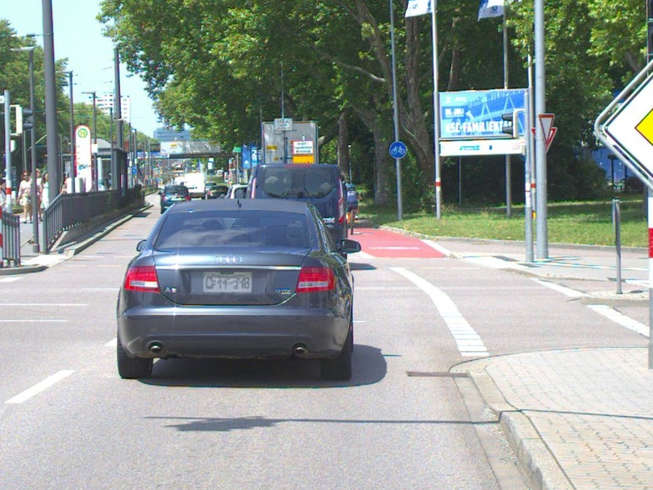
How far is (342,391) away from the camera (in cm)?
1623

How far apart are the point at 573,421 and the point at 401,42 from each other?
213 ft

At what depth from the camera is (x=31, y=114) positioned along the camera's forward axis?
146 ft

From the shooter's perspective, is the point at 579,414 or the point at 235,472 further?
the point at 579,414

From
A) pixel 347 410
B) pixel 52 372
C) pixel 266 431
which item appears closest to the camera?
pixel 266 431

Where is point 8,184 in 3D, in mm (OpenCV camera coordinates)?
(-6387, -1205, 43135)

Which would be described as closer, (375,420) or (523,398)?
(375,420)

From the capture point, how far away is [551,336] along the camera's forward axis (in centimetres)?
2201

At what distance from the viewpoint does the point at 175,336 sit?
51.4 ft

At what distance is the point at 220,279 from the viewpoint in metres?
15.9

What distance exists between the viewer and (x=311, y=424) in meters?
14.1

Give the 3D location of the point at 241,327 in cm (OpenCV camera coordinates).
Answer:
(-62, 60, 1564)

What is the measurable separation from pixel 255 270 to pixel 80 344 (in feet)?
18.1

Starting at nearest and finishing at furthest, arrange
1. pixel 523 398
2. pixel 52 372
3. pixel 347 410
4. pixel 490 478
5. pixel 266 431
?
pixel 490 478
pixel 266 431
pixel 347 410
pixel 523 398
pixel 52 372

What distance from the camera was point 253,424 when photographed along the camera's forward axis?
46.3 feet

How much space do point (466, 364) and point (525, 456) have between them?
6236mm

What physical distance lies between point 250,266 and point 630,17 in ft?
129

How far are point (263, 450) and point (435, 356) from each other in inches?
274

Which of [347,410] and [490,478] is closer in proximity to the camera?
[490,478]

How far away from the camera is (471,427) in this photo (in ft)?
45.9

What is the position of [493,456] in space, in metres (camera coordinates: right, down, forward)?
(0.96, 1.20, 12.34)

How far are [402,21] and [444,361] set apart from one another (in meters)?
59.7

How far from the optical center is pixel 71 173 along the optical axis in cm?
5965
